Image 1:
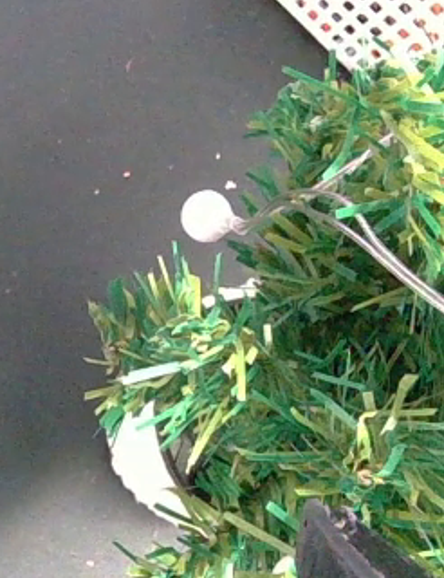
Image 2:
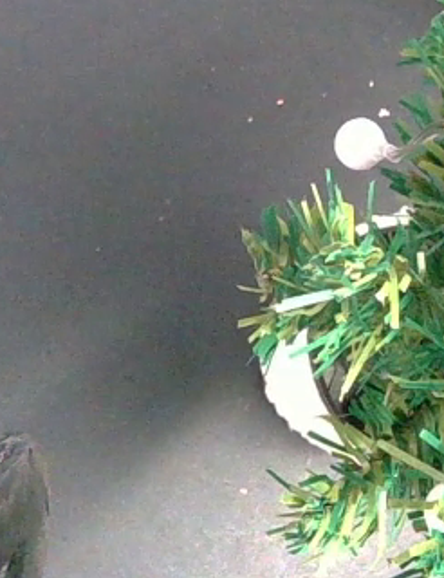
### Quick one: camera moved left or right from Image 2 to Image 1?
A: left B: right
B

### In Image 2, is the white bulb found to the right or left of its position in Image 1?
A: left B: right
B

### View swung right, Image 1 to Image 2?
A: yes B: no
B

